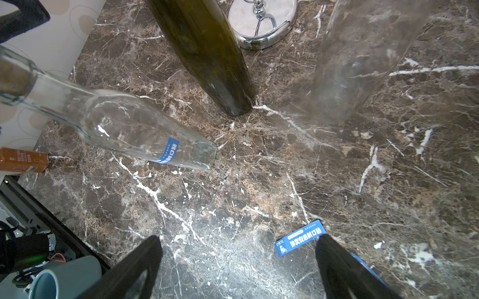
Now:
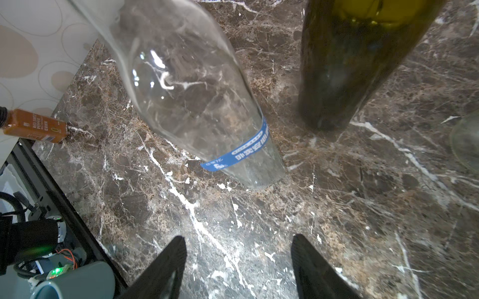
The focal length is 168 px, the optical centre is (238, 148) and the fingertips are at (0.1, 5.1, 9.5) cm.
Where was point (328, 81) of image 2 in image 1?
[214, 87]
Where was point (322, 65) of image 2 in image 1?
[203, 80]
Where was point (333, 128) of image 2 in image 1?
[243, 113]
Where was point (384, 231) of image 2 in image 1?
[280, 174]
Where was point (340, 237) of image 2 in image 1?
[255, 185]
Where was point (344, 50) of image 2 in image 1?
[203, 69]
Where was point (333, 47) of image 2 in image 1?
[197, 70]
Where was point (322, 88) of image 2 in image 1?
[215, 92]
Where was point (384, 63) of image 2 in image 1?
[229, 69]
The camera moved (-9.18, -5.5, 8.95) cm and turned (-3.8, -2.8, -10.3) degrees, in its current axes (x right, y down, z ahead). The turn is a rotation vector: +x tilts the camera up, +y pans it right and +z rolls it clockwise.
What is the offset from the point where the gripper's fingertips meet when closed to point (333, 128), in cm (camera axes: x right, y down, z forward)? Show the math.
In image 1: (243, 113)
Lens distortion: small
With the camera's turn undone = (243, 113) rotated by (3.8, 2.8, 10.3) degrees = (259, 103)
Disparity in x = 259 - 333 = -74 px
Pixels from centre = 259 - 238 = 21 px
Depth = (focal length * move right - pixels from centre * move ahead) / disparity = (168 * (-9.18) - 21 * 8.95) / (-74) = (-1542.24 - 187.95) / (-74) = -1730.19 / (-74) = 23.4 cm
Right of the camera ~ 13.3 cm
Down from the camera ~ -2.6 cm
Offset = (right, down, depth) - fingertips = (13.3, -2.6, 23.4) - (0.1, 5.1, 9.5) = (13.2, -7.7, 13.9) cm
Between the fingers? no
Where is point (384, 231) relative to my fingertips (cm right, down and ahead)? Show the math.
In image 1: (280, 174)
Lens distortion: small
With the camera's turn undone = (280, 174) rotated by (3.8, 2.8, 10.3) degrees = (284, 171)
Disparity in x = 284 - 384 = -100 px
Pixels from centre = 284 - 238 = 46 px
Depth = (focal length * move right - pixels from centre * move ahead) / disparity = (168 * (-9.18) - 46 * 8.95) / (-100) = (-1542.24 - 411.7) / (-100) = -1953.94 / (-100) = 19.5 cm
Right of the camera ~ 17.0 cm
Down from the camera ~ 9.0 cm
Offset = (right, down, depth) - fingertips = (17.0, 9.0, 19.5) - (0.1, 5.1, 9.5) = (16.9, 3.9, 10.0) cm
Between the fingers? no
